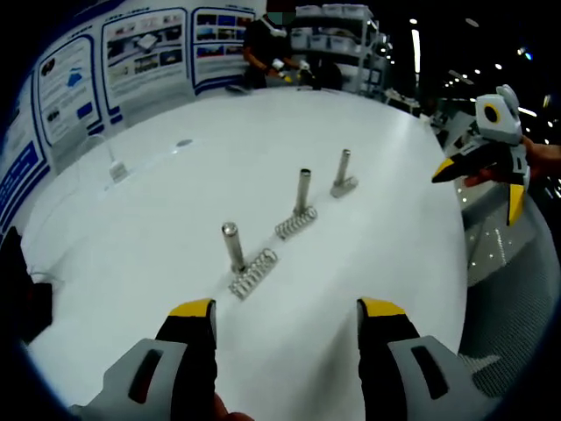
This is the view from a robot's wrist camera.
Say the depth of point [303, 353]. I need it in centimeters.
11.6 centimeters.
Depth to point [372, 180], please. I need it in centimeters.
29.4 centimeters.
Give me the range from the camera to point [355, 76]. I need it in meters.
1.688 meters.
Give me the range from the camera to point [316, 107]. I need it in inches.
26.6 inches.
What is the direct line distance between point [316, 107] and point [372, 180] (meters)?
0.543 meters.
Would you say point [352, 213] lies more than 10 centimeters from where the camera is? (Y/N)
Y.
